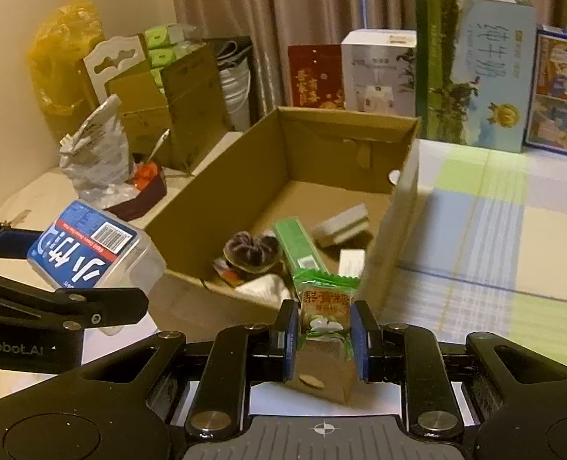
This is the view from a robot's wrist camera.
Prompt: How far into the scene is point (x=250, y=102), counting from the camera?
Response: Approx. 1.829m.

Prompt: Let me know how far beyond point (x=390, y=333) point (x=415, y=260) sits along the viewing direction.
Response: Approx. 0.355m.

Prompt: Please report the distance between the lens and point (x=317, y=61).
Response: Approx. 0.676m.

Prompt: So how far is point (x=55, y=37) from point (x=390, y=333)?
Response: Approx. 1.657m.

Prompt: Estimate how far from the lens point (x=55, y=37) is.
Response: Approx. 1.203m.

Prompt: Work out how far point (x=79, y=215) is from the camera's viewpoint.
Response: Approx. 0.210m.

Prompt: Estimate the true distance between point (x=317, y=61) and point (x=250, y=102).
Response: Approx. 1.216m.

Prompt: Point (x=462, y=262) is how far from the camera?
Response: Approx. 0.435m.

